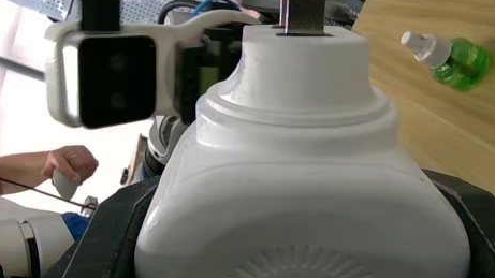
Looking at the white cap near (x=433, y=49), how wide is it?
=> About 0.024 m.
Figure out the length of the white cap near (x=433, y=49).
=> About 0.042 m.
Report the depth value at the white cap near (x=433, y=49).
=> About 0.358 m.
